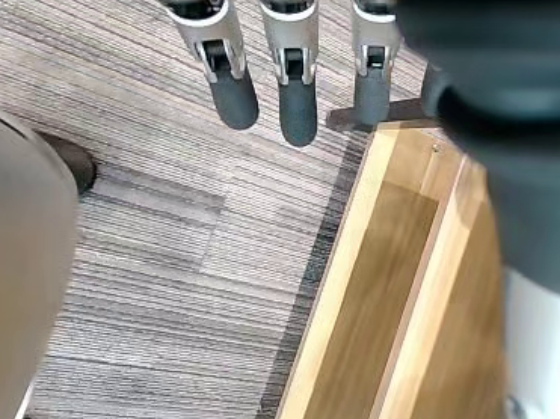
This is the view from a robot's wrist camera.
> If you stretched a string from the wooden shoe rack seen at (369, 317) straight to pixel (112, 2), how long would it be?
approx. 44.9 cm
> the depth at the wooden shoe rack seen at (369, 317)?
approx. 53.0 cm
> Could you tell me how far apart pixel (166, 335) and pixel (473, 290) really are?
approx. 37.6 cm
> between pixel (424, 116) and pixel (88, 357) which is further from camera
pixel (88, 357)
